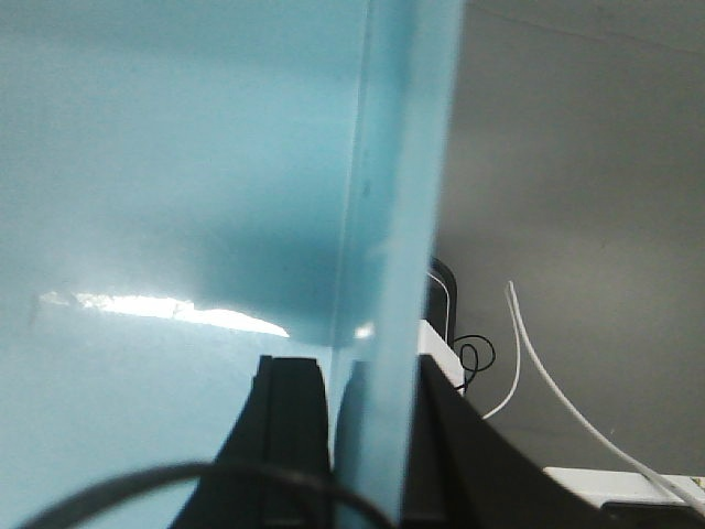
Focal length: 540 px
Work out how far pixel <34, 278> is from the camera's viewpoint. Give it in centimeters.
That's 18.1 cm.
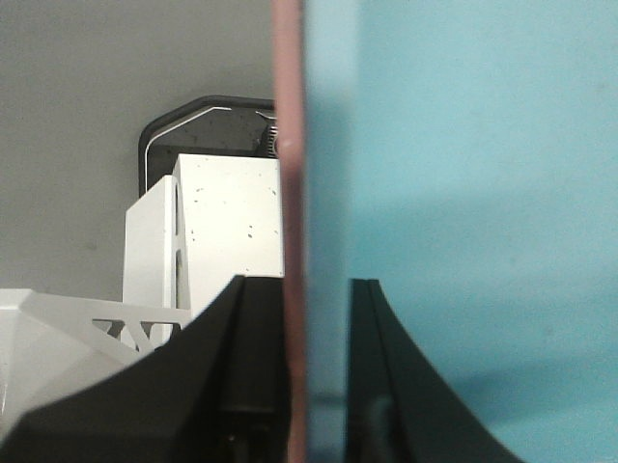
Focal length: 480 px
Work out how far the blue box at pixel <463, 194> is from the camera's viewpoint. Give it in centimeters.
That's 15.9 cm.
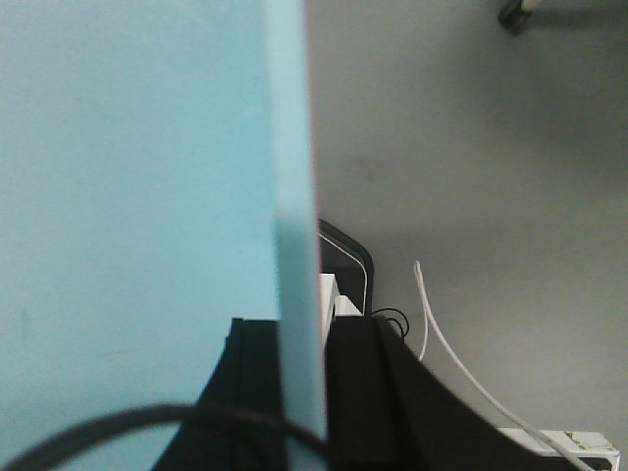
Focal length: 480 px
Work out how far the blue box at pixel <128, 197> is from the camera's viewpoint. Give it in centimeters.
That's 18.2 cm.
